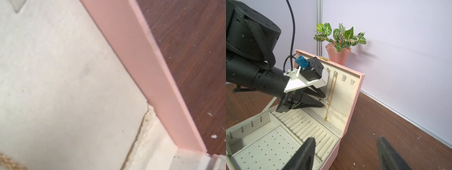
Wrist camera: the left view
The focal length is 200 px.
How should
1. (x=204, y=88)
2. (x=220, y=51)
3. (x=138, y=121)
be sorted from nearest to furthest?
(x=138, y=121)
(x=204, y=88)
(x=220, y=51)

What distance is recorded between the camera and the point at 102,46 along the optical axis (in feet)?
0.34

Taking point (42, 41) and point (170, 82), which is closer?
point (42, 41)

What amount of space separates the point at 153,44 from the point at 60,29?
42 mm

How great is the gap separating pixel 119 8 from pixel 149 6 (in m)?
0.33

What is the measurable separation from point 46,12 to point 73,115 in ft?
0.13

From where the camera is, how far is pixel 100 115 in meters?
0.10

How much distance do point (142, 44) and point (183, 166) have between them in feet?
0.30

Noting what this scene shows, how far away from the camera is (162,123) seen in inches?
5.55

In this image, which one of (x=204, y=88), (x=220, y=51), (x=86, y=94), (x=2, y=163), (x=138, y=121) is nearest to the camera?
(x=2, y=163)

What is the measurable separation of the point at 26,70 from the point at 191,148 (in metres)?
0.12

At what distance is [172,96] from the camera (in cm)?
12.0

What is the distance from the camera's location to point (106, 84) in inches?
4.16

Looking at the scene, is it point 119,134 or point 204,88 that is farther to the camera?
point 204,88

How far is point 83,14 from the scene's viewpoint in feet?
0.31

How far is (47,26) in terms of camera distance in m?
0.08

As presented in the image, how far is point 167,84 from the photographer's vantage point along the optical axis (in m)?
0.11

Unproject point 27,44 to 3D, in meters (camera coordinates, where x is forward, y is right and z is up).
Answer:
(0.075, -0.033, 0.014)

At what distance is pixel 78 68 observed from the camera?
3.65 inches

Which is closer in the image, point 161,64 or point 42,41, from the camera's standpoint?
point 42,41

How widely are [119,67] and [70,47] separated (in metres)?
0.03

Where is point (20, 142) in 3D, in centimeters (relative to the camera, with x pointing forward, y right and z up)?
(7.2, -3.7, -2.1)

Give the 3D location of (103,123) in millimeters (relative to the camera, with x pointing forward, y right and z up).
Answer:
(103, -5, -19)
